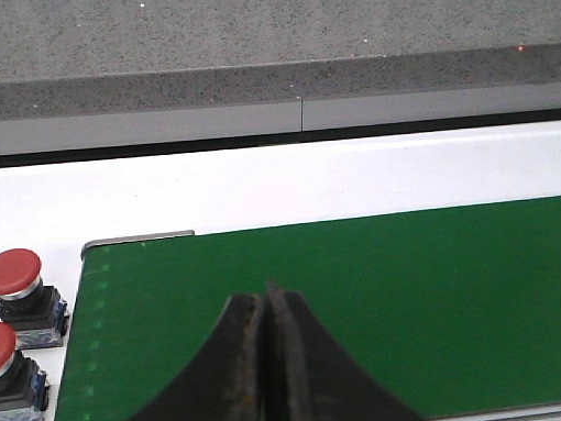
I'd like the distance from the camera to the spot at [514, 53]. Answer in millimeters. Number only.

516

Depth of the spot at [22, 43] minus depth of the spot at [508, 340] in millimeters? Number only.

219

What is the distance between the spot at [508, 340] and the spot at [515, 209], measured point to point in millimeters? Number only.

114

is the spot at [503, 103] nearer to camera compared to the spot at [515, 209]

nope

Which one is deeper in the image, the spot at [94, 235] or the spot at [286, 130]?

spot at [286, 130]

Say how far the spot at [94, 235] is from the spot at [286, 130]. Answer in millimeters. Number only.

221

